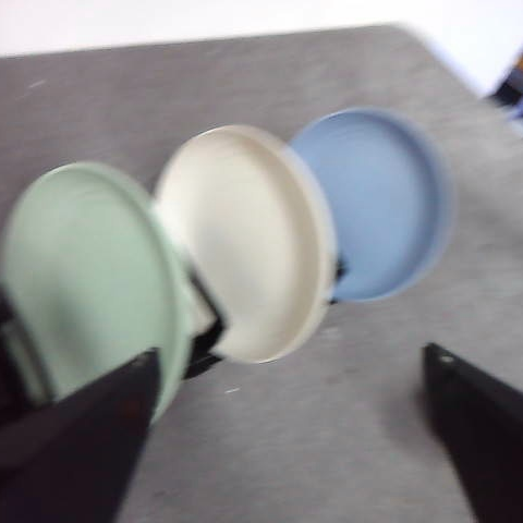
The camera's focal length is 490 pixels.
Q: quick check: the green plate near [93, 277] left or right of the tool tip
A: left
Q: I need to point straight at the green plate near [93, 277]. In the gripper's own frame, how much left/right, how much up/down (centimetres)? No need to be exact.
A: left by 15, down by 7
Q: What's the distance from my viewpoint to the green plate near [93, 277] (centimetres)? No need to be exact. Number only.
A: 38
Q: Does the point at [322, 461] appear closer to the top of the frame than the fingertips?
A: no
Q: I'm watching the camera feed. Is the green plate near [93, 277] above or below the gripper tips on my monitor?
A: above
